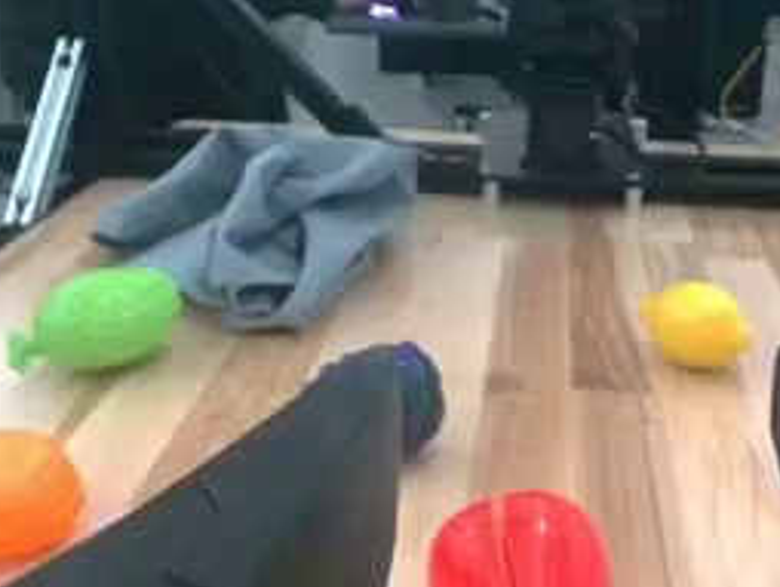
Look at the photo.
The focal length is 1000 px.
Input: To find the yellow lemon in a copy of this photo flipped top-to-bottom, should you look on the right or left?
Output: right
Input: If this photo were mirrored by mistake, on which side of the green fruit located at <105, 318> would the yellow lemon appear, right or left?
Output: left
